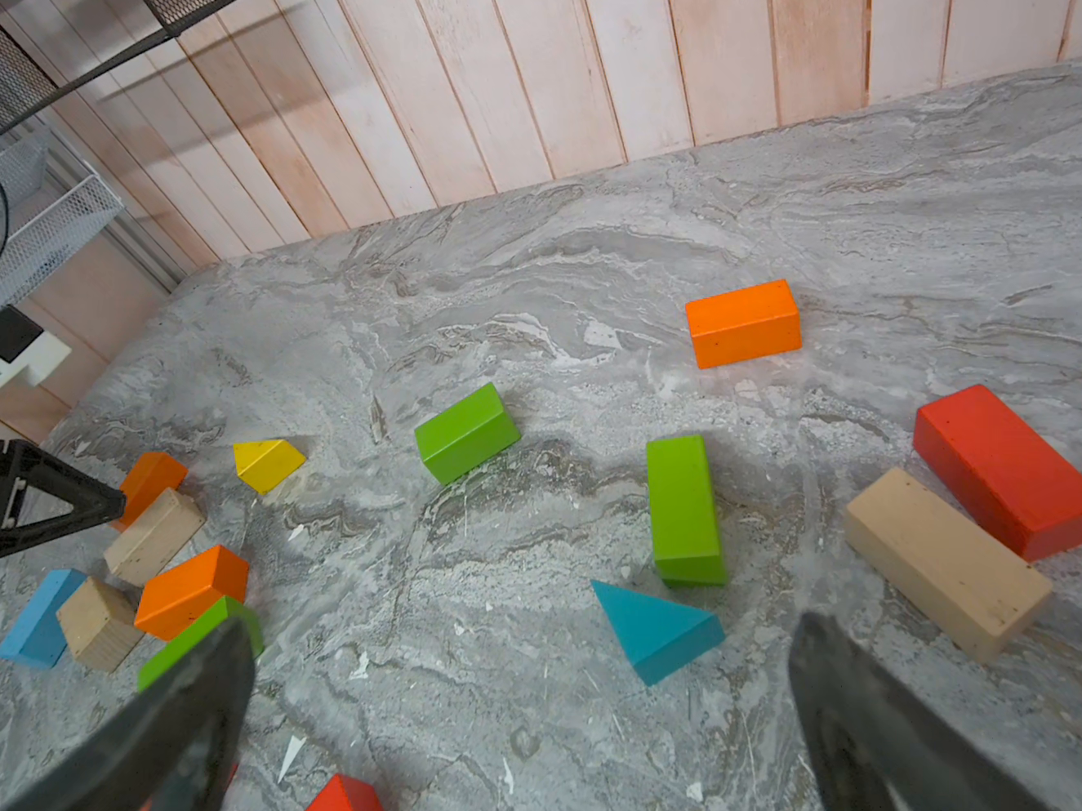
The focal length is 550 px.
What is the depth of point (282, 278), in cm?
70.7
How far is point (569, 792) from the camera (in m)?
0.232
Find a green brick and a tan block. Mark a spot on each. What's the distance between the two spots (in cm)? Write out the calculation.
Green brick: at (684, 528), depth ≈ 25.2 cm
Tan block: at (941, 559), depth ≈ 20.5 cm
Gap in the image plane ≈ 8.3 cm
Depth gap = 25.2 - 20.5 = 4.7 cm
Distance = √(gap in the image plane² + depth gap²) = √(8.3² + 4.7²) = 9.5 cm
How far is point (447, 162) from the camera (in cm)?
61.2
